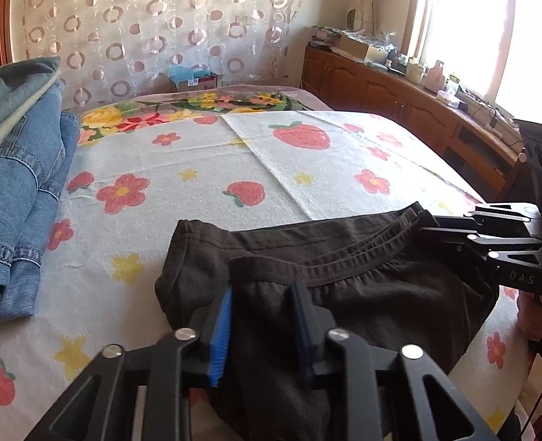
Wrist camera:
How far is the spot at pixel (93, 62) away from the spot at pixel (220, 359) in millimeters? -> 2059 mm
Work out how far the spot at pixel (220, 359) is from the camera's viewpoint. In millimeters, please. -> 73 mm
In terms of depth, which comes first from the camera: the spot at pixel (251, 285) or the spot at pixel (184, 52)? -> the spot at pixel (251, 285)
